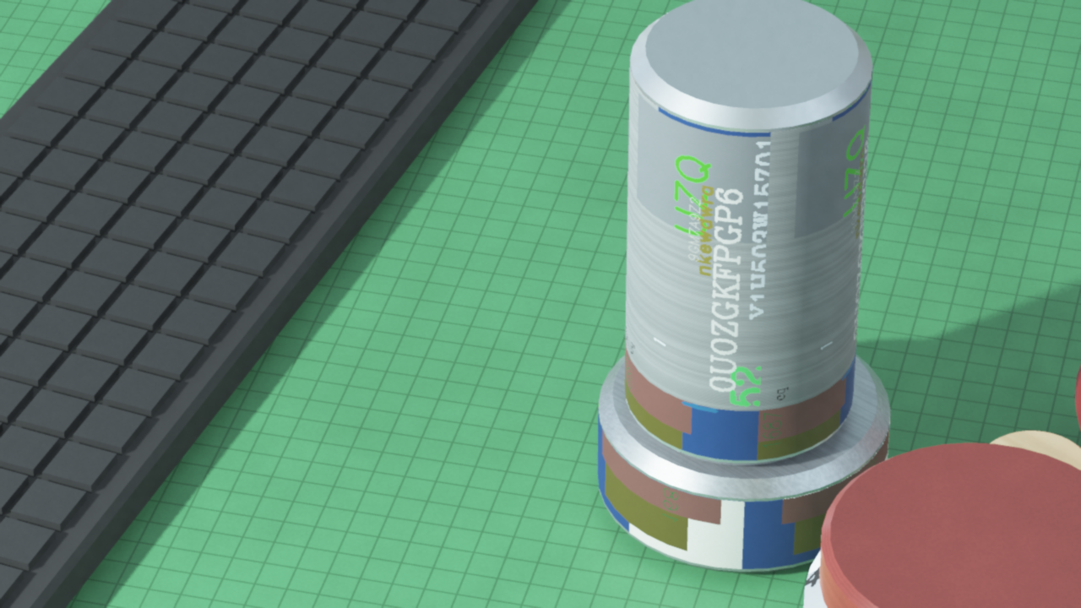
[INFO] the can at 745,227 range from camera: 1.08 m
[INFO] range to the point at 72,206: 1.27 m
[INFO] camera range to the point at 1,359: 1.20 m
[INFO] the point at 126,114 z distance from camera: 1.31 m
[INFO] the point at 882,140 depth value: 1.33 m
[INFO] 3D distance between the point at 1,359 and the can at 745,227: 0.25 m
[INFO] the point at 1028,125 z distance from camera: 1.33 m
